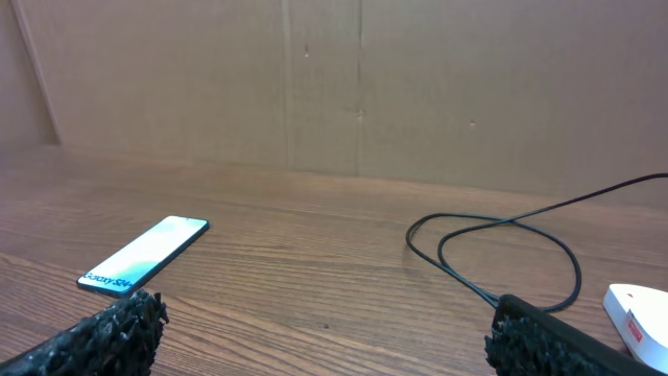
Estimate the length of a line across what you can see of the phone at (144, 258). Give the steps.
Physical size ~ 15.6 cm
Edges: (96, 292), (200, 219)
Size in pixels = sqrt((200 - 96)**2 + (292 - 219)**2) = 127 px
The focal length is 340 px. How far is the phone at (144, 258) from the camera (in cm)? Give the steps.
Depth = focal length * physical size / size in pixels = 340 * 15.6 / 127 = 41.8 cm
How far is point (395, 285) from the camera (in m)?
0.38
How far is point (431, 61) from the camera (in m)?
0.55
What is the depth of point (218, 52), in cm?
65.8
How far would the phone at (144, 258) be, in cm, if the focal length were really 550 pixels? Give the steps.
Depth = focal length * physical size / size in pixels = 550 * 15.6 / 127 = 67.6 cm
